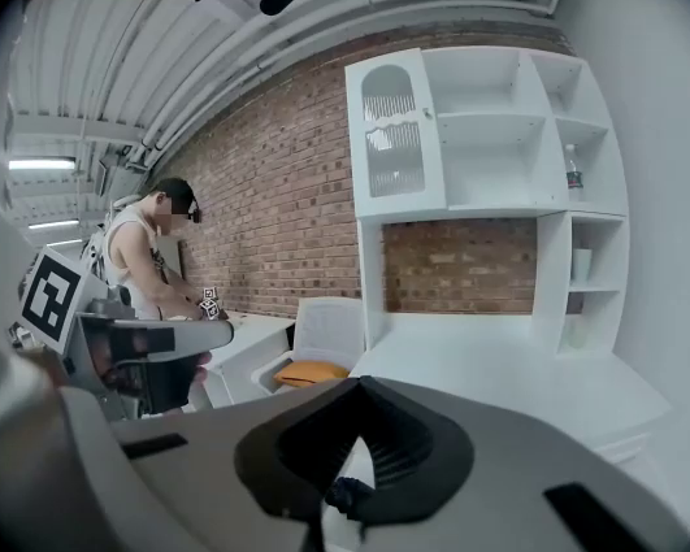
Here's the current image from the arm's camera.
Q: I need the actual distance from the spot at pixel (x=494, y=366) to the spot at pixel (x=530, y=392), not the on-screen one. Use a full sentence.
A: The distance of the spot at pixel (x=494, y=366) from the spot at pixel (x=530, y=392) is about 14.9cm.
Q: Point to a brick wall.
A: (x=290, y=174)
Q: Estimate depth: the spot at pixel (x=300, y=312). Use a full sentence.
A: Relative to the camera, the spot at pixel (x=300, y=312) sits at a depth of 114.3cm.
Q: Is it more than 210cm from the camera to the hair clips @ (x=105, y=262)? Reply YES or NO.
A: I can't spot any hair clips.
